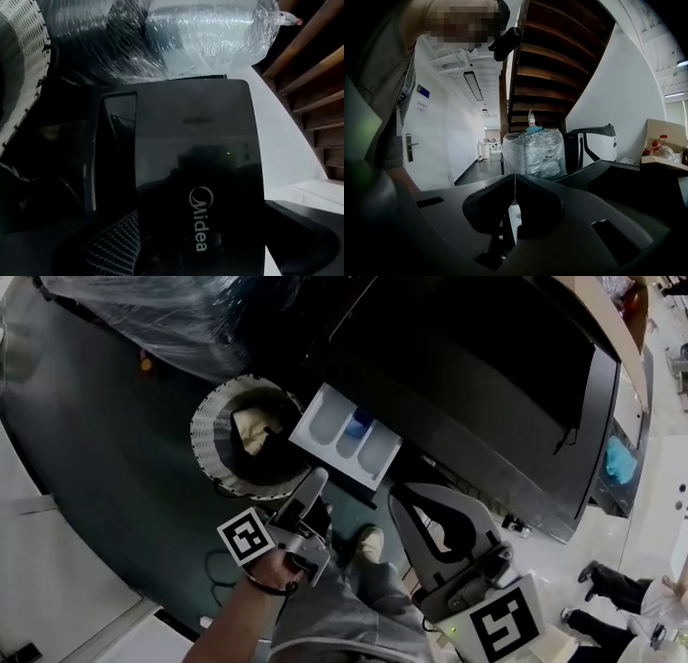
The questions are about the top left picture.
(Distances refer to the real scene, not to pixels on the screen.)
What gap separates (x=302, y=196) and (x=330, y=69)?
2201 mm

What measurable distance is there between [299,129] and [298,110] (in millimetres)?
293

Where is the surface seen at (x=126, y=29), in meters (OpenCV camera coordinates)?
(-0.136, -0.289, 0.339)

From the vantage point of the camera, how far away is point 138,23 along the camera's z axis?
1.073 ft

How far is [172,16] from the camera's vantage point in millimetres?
317

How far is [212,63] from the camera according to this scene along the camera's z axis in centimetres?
49.7

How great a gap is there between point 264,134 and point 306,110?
1.817 ft

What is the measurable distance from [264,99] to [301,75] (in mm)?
547

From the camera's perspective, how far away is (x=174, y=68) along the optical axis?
1.878ft

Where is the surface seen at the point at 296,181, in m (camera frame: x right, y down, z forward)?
(1.497, 0.567, 1.340)

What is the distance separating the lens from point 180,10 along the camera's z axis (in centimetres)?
30.5

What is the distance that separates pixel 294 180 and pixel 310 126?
2.301 feet

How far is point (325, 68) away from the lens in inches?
26.41

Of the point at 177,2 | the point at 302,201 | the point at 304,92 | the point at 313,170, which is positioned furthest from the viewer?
the point at 302,201

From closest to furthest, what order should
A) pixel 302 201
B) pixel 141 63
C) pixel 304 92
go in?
pixel 141 63 → pixel 304 92 → pixel 302 201

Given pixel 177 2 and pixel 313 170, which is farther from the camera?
pixel 313 170

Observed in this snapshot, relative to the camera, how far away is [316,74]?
0.782 meters

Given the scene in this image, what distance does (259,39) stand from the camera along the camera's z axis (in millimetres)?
347

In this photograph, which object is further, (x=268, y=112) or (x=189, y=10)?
(x=268, y=112)

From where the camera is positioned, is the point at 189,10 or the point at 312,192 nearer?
the point at 189,10

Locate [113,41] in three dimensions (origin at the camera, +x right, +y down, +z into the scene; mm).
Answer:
(-178, -274, 369)

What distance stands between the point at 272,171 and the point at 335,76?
1.205 m

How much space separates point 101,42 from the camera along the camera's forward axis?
14.64 inches
